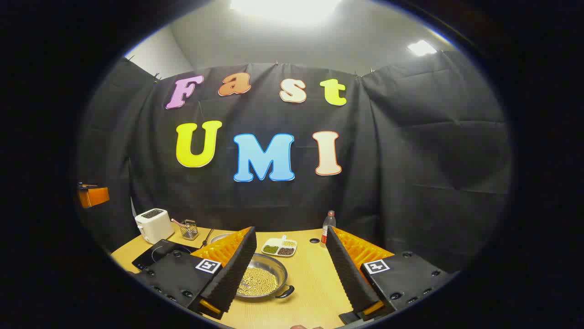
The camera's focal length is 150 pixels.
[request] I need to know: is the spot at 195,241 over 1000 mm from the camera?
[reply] No
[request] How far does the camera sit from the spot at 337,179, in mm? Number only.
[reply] 913
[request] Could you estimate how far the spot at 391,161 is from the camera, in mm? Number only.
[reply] 782
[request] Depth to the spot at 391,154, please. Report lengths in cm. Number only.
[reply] 78.5
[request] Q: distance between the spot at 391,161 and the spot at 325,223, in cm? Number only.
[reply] 60.6
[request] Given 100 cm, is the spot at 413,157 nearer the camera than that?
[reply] Yes
